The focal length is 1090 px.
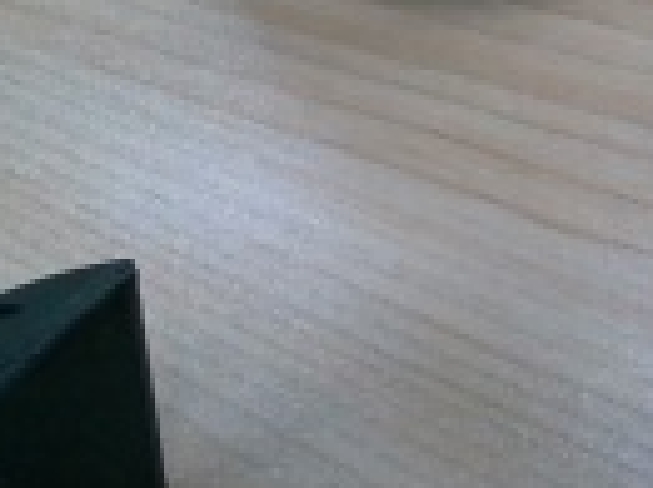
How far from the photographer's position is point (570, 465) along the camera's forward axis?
10.7cm

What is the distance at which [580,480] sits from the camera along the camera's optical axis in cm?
10.6

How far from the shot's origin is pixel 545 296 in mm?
119

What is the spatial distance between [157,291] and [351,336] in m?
0.023

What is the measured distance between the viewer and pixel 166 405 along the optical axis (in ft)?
0.392

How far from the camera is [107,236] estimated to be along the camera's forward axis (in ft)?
0.442

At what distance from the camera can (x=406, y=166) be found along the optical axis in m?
0.134

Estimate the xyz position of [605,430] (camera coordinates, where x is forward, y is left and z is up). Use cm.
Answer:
(10.9, -2.9, -1.9)

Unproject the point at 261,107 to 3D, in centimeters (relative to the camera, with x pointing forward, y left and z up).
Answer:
(14.4, 0.7, 1.8)

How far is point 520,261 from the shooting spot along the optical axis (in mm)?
123

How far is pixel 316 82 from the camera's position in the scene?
5.70 inches

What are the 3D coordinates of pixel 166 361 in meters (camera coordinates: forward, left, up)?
(0.123, 0.016, -0.012)

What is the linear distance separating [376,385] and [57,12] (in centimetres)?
7.6

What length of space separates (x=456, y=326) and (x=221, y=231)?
0.031 metres

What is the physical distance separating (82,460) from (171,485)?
0.034 meters

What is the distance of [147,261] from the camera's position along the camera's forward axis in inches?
5.19
